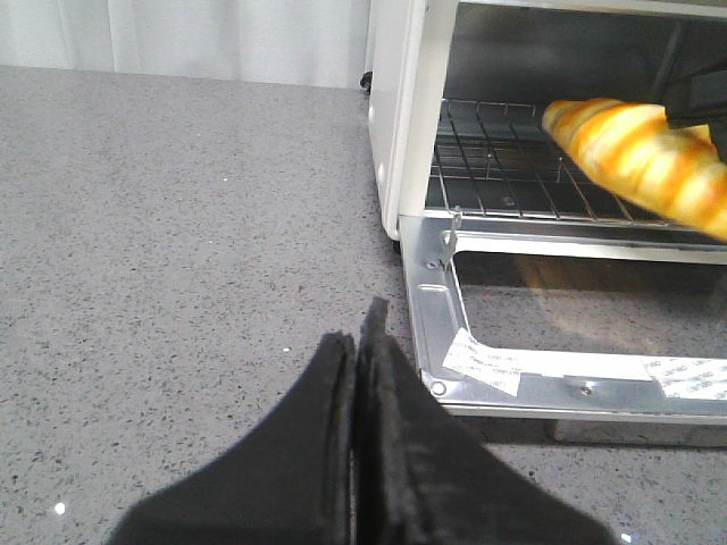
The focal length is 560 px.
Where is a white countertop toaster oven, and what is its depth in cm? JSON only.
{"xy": [563, 305], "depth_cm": 38.3}
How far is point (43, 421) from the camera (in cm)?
27.7
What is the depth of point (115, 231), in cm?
41.9
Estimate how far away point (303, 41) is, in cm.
70.6
